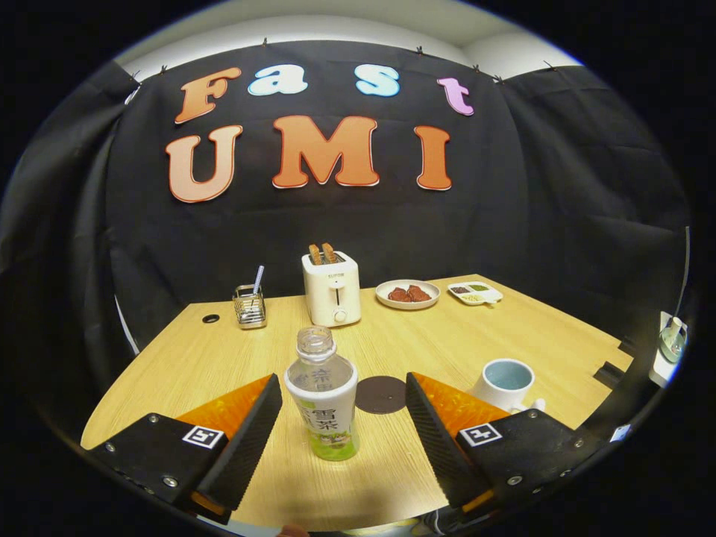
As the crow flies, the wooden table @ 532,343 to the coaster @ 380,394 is 15.0 inches.
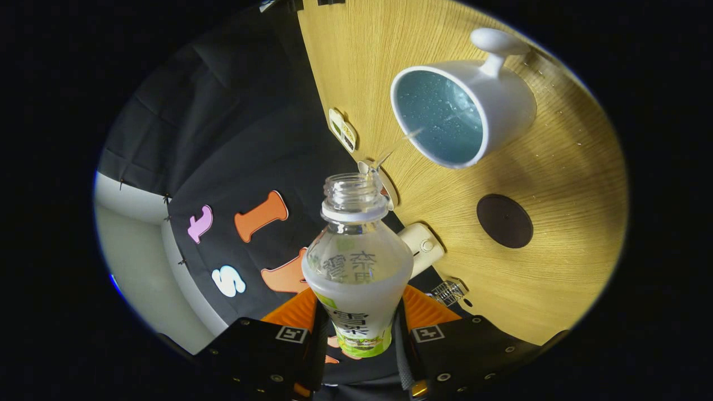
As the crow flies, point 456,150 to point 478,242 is 11.0 inches.
